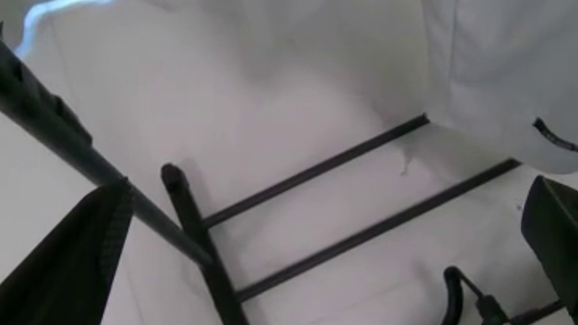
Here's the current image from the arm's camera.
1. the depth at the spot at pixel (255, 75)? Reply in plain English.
Around 1002 millimetres.
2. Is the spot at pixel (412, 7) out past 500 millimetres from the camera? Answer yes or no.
yes
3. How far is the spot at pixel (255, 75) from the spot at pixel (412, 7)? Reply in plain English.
Around 333 millimetres.
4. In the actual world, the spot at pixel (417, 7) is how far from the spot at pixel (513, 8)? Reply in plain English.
Around 585 millimetres.
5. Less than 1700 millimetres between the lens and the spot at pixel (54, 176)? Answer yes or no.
yes
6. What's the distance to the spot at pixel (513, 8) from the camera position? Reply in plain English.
The spot at pixel (513, 8) sits about 469 millimetres away.
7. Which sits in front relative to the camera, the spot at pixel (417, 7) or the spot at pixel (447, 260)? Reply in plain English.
The spot at pixel (447, 260) is closer.
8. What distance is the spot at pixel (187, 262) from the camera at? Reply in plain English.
Estimated at 865 millimetres.
